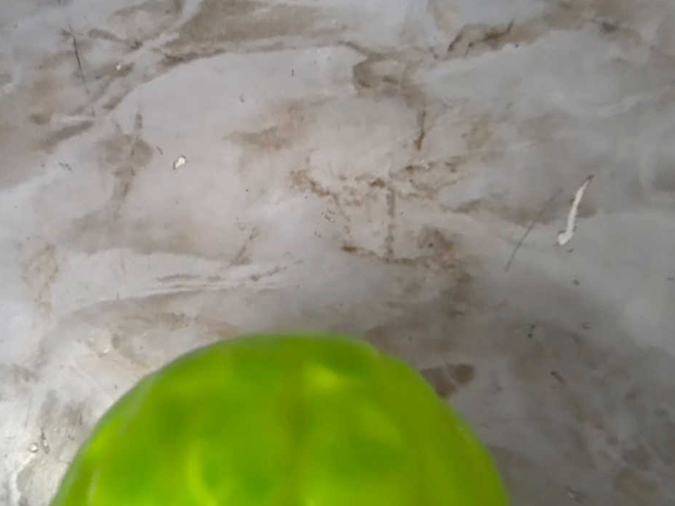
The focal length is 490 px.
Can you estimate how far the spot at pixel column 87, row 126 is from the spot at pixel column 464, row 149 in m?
0.113

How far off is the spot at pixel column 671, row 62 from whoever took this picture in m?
0.145

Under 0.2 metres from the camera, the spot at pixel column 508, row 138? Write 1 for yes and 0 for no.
1

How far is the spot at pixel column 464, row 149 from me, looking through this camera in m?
0.142

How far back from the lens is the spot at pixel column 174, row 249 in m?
0.137

